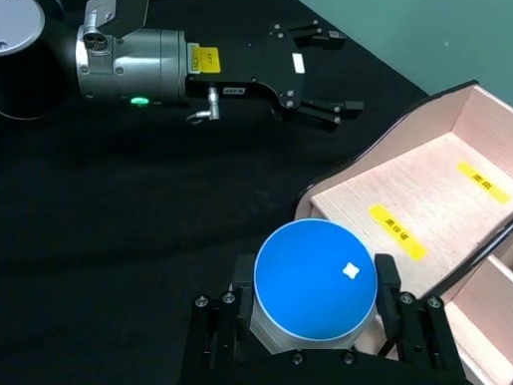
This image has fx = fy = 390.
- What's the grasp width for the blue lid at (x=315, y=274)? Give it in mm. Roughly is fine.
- 47 mm
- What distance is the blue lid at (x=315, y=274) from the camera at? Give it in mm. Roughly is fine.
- 153 mm
